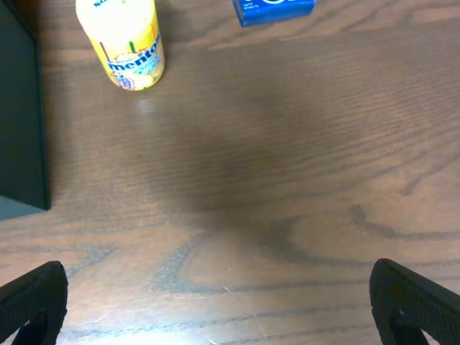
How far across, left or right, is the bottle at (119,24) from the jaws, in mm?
Left: 68 millimeters

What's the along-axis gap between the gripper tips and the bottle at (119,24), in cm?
16.9 centimeters

